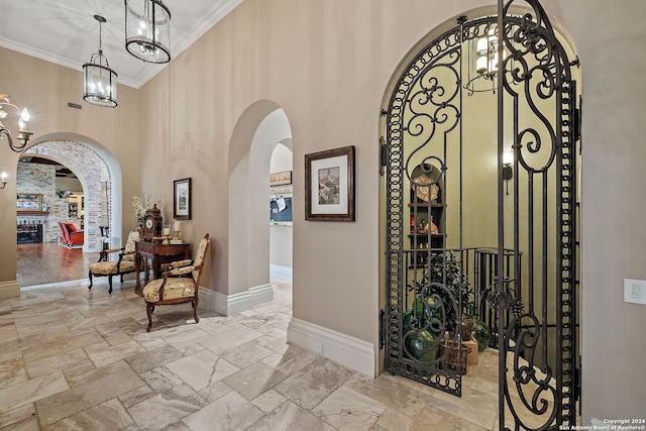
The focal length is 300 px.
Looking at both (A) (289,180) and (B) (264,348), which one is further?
(A) (289,180)

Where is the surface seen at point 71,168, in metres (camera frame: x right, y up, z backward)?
(-8.54, 1.61, -10.05)

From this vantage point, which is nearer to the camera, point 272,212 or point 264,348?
point 264,348

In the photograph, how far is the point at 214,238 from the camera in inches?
167

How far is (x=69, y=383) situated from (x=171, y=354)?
0.75m

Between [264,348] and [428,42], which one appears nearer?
[428,42]

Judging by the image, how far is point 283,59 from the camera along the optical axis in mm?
3238

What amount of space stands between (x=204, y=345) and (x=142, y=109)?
5124mm

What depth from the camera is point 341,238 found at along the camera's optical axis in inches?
108

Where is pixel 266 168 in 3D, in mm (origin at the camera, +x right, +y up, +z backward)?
(-858, 726, -4535)

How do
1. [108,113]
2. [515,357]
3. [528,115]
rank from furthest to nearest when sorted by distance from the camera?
1. [108,113]
2. [528,115]
3. [515,357]

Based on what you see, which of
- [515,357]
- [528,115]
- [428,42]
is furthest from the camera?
[528,115]

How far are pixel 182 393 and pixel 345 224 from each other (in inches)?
72.8

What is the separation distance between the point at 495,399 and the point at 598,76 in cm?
218

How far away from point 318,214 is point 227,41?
283 centimetres

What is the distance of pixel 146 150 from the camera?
5.84 meters

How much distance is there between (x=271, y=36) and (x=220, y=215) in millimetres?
2325

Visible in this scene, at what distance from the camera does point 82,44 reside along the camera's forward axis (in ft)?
15.8

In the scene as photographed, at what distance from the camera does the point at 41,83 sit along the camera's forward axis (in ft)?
16.6

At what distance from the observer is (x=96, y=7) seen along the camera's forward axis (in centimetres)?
389

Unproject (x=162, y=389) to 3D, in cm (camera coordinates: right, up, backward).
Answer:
(-124, -134, -229)

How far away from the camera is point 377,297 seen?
249 centimetres

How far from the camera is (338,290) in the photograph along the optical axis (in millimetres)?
2764
